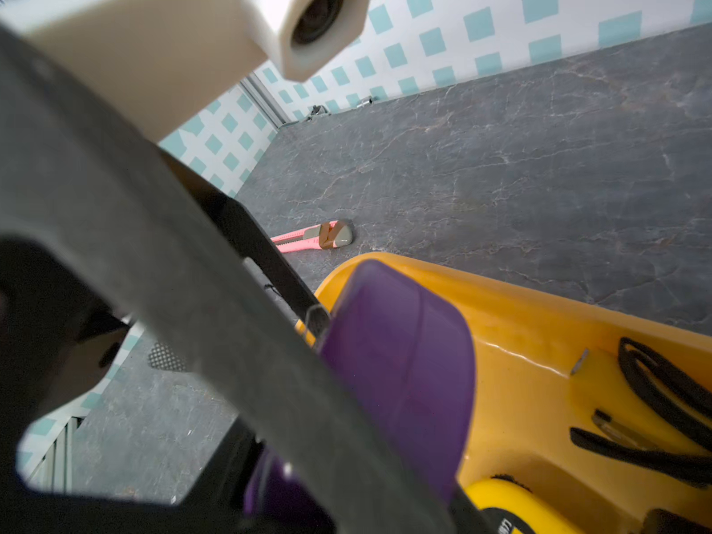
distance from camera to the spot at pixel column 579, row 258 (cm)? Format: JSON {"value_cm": 22}
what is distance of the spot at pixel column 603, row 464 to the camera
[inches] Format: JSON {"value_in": 7}
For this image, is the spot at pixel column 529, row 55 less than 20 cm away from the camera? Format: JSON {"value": false}
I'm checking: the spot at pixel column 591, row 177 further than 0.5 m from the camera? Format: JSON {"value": false}
